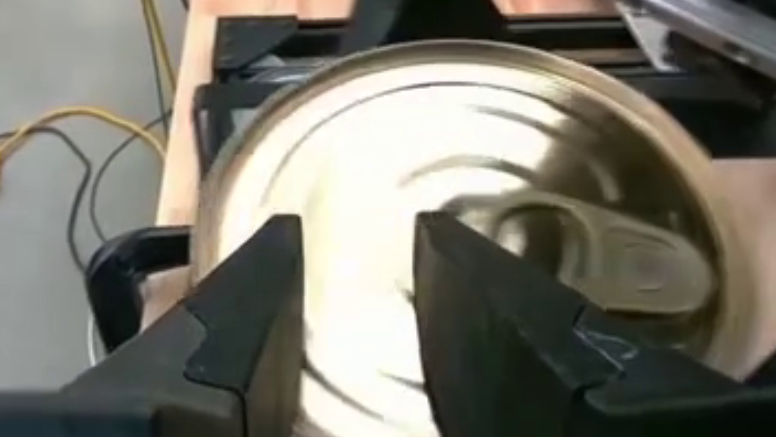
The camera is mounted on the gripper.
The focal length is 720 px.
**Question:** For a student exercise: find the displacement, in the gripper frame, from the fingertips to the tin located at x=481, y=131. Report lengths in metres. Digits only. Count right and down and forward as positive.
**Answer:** [0.025, -0.007, 0.028]

